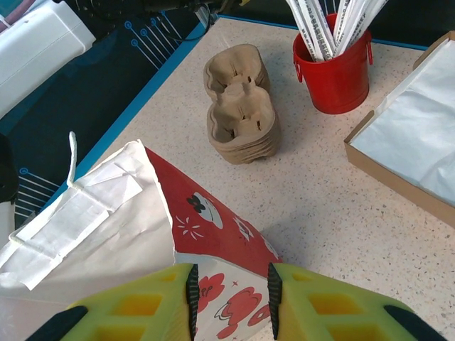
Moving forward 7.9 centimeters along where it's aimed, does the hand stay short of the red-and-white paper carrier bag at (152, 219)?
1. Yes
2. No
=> 1
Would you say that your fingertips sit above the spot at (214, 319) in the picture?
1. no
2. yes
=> 2
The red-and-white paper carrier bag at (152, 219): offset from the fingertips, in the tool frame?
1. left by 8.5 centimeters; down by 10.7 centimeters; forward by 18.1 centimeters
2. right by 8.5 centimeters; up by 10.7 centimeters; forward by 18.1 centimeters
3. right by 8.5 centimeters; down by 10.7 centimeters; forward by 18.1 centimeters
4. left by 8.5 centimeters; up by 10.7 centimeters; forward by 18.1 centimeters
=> 1
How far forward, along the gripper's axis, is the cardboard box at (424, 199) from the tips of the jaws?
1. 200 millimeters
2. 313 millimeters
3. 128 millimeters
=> 1
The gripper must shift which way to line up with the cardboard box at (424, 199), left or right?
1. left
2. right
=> 2
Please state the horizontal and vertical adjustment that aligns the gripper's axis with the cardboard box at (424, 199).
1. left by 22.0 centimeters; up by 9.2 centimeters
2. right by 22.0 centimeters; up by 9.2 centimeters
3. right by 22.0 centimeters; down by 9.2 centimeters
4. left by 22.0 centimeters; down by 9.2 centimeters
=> 3
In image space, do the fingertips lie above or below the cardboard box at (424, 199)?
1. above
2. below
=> 2
